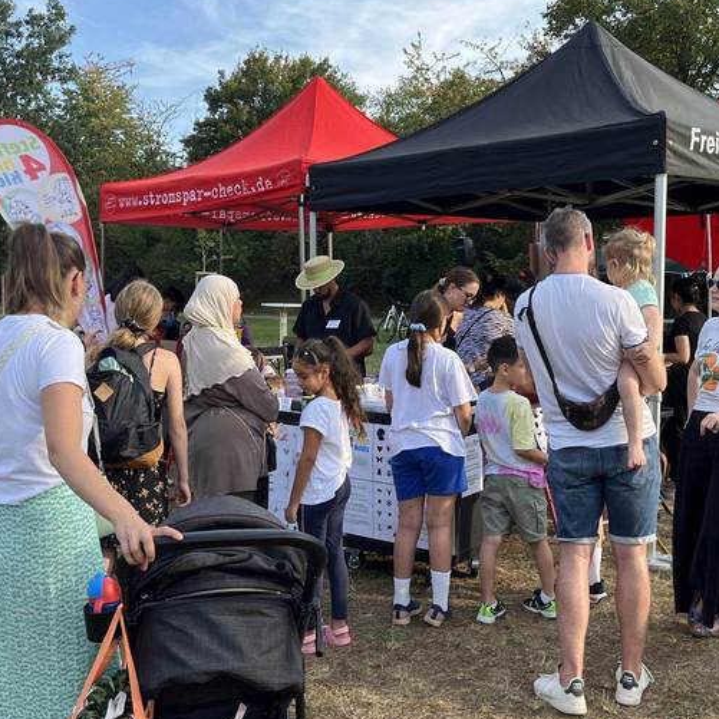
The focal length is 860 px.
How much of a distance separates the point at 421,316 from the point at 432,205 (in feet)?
10.9

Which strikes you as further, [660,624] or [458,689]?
[660,624]

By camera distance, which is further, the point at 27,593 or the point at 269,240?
the point at 269,240

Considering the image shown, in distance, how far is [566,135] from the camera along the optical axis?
460 centimetres

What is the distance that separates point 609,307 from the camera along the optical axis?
10.2ft

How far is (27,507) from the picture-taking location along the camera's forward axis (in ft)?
6.37

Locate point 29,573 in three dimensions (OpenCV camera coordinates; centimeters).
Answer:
(-74, 48, 194)

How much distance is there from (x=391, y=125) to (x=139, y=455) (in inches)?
1321

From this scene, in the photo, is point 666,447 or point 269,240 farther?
point 269,240

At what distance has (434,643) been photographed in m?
3.92

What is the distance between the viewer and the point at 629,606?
130 inches

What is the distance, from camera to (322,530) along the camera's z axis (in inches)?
153

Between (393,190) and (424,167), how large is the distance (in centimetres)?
27

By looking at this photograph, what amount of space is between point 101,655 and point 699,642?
3021 mm

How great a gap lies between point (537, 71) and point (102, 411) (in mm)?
3755

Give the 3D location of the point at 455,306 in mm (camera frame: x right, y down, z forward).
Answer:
(597, -332, 5369)

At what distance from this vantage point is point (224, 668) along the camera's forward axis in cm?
186

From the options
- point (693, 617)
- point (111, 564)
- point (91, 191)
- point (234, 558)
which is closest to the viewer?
point (234, 558)

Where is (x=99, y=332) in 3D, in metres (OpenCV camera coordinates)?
(-1.78, -0.19, 5.86)

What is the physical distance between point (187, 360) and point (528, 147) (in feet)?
7.38

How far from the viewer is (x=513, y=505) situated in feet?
13.3

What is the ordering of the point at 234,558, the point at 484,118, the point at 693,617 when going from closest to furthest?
the point at 234,558 < the point at 693,617 < the point at 484,118

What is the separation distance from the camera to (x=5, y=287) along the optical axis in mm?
2041
